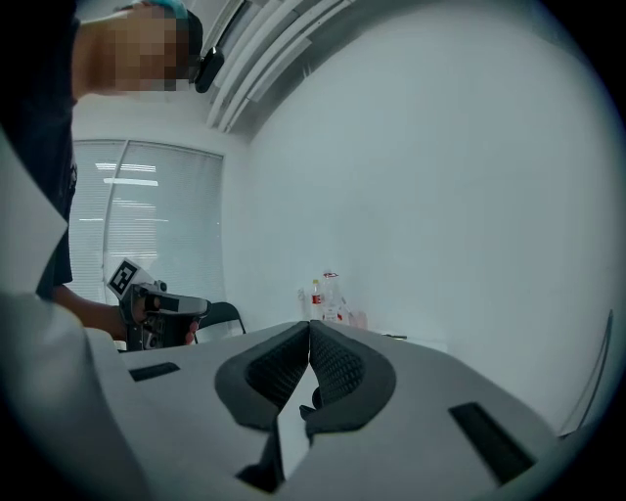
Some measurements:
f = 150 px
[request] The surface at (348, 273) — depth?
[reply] Looks like 0.662 m.
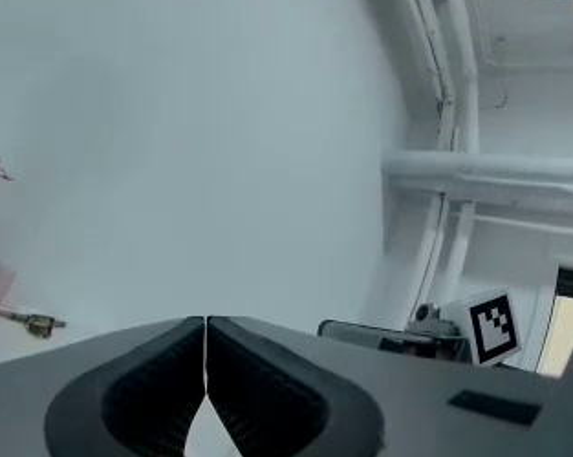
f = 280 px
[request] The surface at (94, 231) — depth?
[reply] Looks like 0.535 m.
